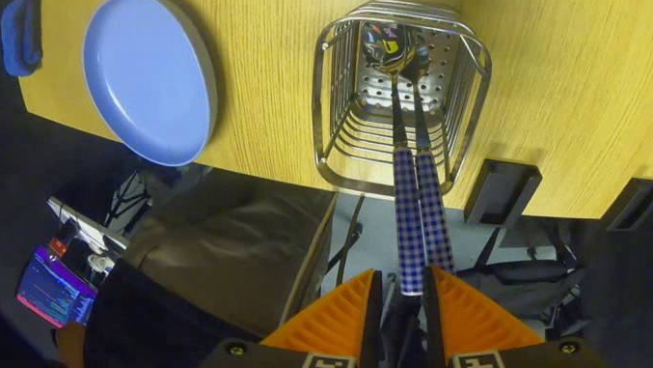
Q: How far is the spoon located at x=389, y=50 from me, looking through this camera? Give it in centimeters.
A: Roughly 19.3cm.
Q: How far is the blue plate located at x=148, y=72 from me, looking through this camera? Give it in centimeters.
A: Roughly 28.5cm.
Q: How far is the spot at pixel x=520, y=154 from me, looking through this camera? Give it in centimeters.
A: Roughly 24.8cm.
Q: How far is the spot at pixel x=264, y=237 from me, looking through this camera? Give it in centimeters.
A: Roughly 47.2cm.
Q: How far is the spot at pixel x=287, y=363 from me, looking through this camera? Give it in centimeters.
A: Roughly 7.4cm.
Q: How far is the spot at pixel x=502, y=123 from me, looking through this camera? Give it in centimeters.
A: Roughly 23.3cm.
